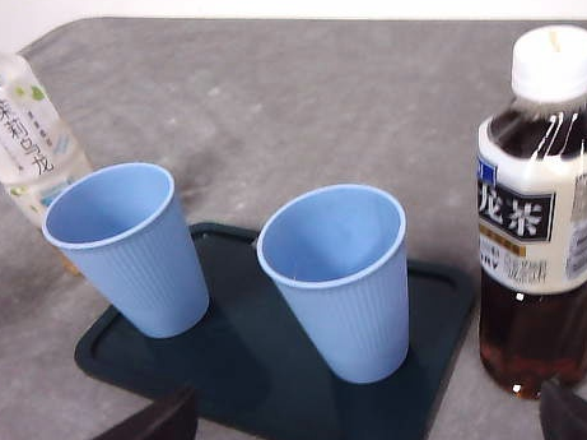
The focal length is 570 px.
1. Is the bottle at (551, 152) on the left or right of the gripper as seen in the photo?
right
2. In gripper-forward terms, how far away is the bottle at (551, 152) from the tips?
119 millimeters
3. Approach-axis distance from fingertips to the tray at (262, 381), please.
221 millimeters
4. How far across, left or right, is the tray at (262, 381) from the jaws?
left by 70 millimeters
5. Determine the vertical component, in the gripper camera image, of the bottle at (551, 152)'s offset from the gripper's pointing line.
up by 32 millimeters
